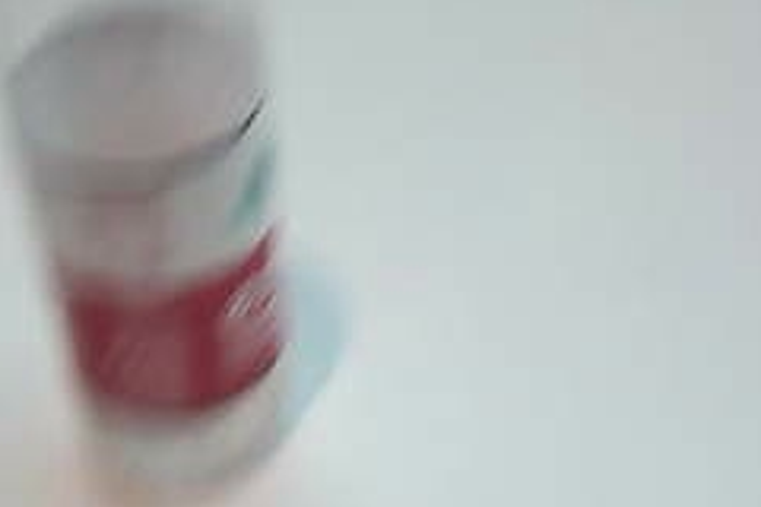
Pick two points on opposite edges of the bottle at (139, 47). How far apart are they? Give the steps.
True size ≈ 5.8 cm
Endpoints: (4, 79), (254, 20)
Apparent size = sqrt((254 - 4)^2 + (79 - 20)^2) = 257 px
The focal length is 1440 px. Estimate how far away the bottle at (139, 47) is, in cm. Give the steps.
Depth = focal length * true size / apparent size = 1440 * 5.8 / 257 = 32.5 cm
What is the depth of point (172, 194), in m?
0.336
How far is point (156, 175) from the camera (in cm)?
33.1
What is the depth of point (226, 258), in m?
0.359
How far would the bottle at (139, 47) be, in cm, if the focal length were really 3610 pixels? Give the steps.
Depth = focal length * true size / apparent size = 3610 * 5.8 / 257 = 81.5 cm
